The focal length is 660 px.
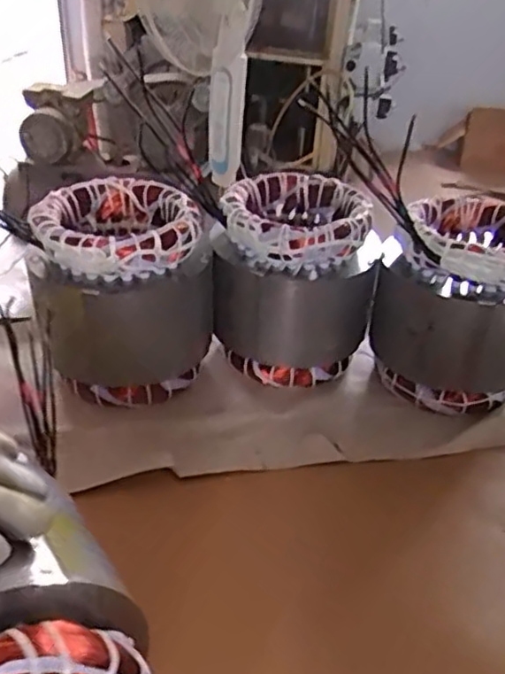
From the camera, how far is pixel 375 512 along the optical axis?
19.61 inches

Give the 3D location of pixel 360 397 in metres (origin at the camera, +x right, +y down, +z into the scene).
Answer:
(0.104, 0.058, 0.624)

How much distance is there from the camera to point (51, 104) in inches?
90.97

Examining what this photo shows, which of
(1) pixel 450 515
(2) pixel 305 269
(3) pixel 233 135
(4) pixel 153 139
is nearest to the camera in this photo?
(1) pixel 450 515

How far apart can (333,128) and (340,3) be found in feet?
1.332

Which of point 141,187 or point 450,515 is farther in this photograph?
point 141,187

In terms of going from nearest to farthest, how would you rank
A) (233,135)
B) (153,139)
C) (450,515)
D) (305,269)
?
1. (450,515)
2. (305,269)
3. (233,135)
4. (153,139)

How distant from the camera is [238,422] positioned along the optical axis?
1.881 feet

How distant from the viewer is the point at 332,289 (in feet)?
1.855

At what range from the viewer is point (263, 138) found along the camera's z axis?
7.620 feet

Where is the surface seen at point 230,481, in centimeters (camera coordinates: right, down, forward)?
(-1.7, 11.3, 50.8)

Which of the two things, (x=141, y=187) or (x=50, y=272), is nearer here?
(x=50, y=272)

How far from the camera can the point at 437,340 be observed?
1.765 feet

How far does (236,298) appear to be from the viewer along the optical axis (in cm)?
58.2

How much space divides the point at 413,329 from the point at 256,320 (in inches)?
5.36

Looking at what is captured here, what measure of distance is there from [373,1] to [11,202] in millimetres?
1563

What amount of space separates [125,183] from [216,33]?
105.5 cm

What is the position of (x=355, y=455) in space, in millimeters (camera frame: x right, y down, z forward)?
(86, 99, 539)

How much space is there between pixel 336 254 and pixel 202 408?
0.184 metres

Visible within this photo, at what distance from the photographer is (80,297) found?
527 millimetres

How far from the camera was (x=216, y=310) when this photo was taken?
1.976 ft

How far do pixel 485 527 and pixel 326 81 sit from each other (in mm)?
2231

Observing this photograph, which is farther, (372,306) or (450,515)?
(372,306)
